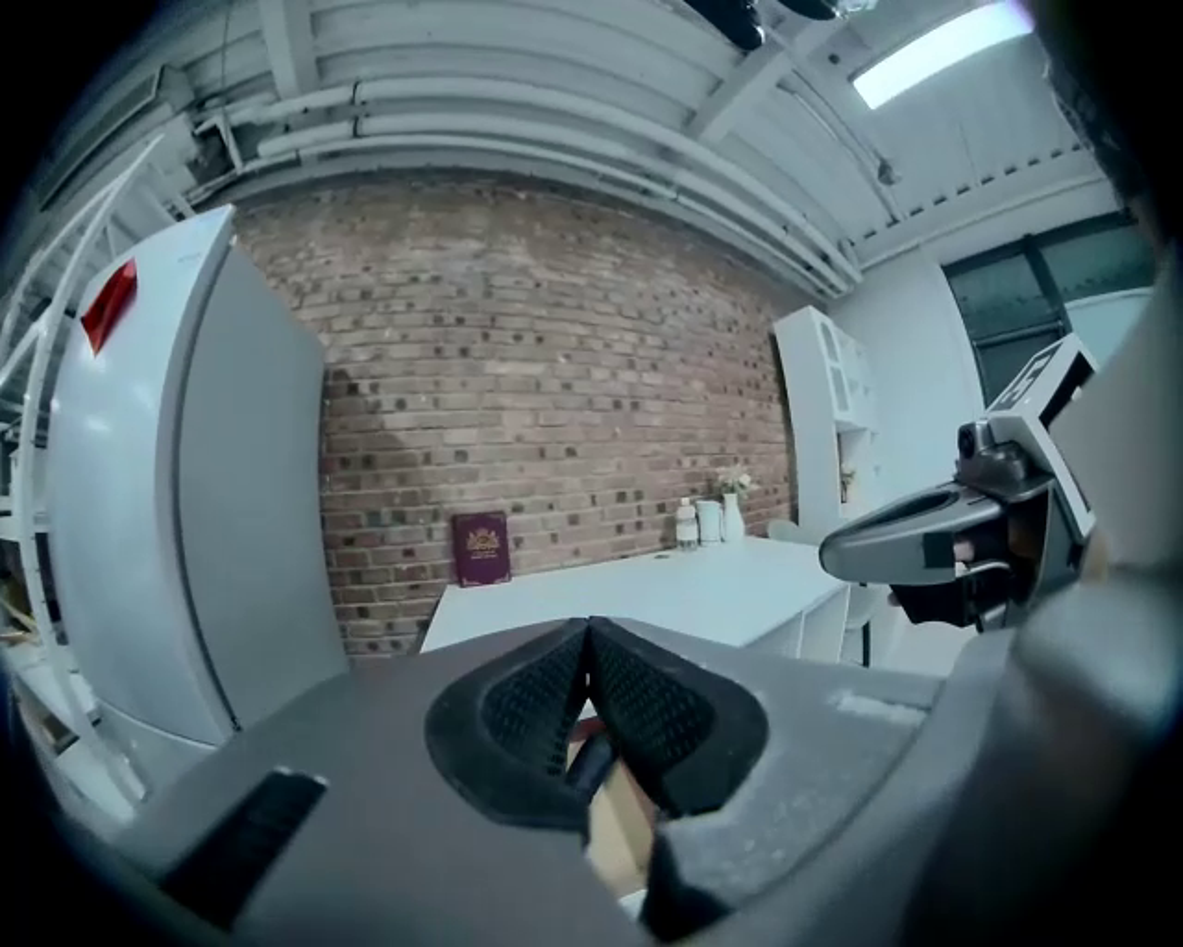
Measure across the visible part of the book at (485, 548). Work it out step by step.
Real span ~ 16.2 cm
Opposite edges: (453, 551), (507, 546)
Apparent span = sqrt((507 - 453)**2 + (551 - 546)**2) = 54 px
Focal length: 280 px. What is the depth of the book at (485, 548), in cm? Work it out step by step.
Depth = focal length * real span / apparent span = 280 * 16.2 / 54 = 84.0 cm
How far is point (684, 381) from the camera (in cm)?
118.1
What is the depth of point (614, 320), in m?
1.061
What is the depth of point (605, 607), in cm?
62.7
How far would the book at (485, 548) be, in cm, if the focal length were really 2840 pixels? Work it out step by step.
Depth = focal length * real span / apparent span = 2840 * 16.2 / 54 = 852.0 cm
